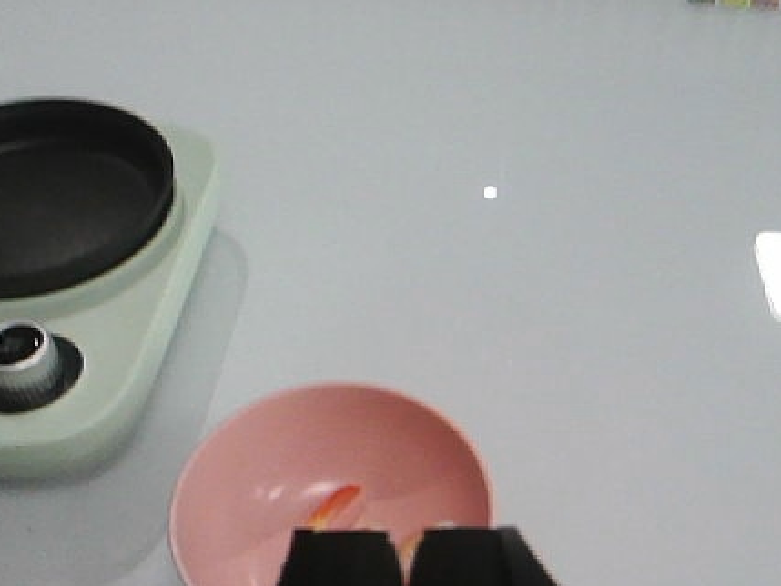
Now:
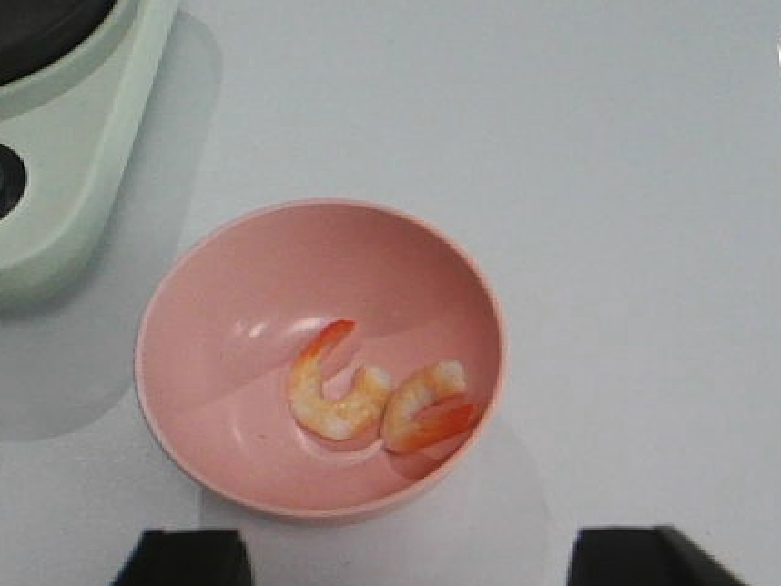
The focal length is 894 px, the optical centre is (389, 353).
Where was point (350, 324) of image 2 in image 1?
[357, 489]
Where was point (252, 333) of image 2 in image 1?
[270, 497]
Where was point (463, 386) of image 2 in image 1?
hidden
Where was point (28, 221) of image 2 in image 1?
[80, 400]
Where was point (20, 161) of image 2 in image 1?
[78, 351]
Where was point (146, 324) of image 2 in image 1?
[179, 486]
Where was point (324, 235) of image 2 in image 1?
[334, 411]
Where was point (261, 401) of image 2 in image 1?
[275, 558]
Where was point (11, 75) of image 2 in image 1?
[74, 280]
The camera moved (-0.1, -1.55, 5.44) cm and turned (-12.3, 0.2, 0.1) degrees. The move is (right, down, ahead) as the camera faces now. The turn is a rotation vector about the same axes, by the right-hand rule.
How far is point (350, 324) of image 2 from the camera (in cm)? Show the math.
Same point in image 1: (357, 489)
Lens distortion: small
Corrected for the turn = (357, 489) rotated by (12.3, -0.2, -0.1) degrees = (354, 296)
Shift in y = 296 − 324 = -28 px
Pixels from centre = 296 − 353 = -57 px
Depth = (focal length × move down − pixels from centre × move ahead) / shift = (894 × (-1.55) − (-57) × 5.44) / (-28) = (-1385.7 − (-310.08)) / (-28) = -1075.62 / (-28) = 38.4 cm
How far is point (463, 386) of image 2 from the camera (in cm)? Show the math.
Same point in image 1: hidden, so can't triangulate
Depth by eye ≈ 35.1 cm
